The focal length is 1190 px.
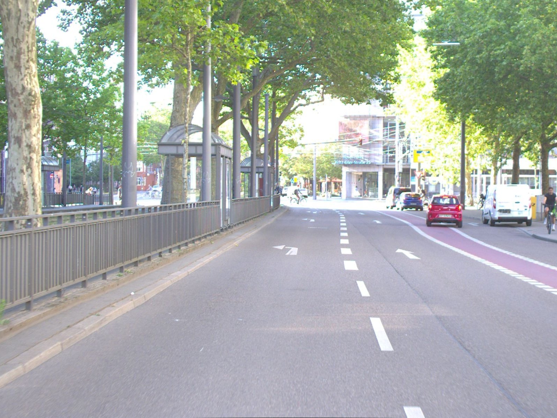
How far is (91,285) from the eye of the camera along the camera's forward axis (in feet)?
48.1

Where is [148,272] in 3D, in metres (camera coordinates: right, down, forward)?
(-2.08, 1.01, 19.06)

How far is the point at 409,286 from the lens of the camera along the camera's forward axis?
65.6 ft

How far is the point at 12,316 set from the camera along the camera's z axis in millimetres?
10758

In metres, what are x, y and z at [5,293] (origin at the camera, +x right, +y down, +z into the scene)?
(-2.48, 0.76, 10.85)

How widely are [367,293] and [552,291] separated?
356cm

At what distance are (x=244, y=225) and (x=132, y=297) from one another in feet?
80.8

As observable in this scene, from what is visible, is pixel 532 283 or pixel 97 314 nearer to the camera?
pixel 97 314

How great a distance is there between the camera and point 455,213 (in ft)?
177

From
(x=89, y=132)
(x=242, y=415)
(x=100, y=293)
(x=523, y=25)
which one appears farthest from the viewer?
(x=89, y=132)

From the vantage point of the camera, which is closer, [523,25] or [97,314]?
[97,314]

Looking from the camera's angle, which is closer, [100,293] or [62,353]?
[62,353]

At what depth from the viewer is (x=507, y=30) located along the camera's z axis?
197 ft

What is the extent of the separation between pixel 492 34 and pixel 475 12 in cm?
206

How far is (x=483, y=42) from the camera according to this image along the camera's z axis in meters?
61.0

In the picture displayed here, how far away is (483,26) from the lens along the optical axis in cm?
6107

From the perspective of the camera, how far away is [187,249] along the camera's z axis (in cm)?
2517

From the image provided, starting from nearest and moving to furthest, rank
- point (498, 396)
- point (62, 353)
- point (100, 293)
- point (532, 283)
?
point (498, 396) < point (62, 353) < point (100, 293) < point (532, 283)

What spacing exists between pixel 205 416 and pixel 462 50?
6095 centimetres

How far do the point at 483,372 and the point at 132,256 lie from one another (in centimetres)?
812

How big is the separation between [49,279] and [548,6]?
169 feet

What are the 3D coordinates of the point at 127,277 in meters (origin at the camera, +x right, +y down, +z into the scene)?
(-2.28, 1.02, 18.06)

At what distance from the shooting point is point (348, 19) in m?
44.6
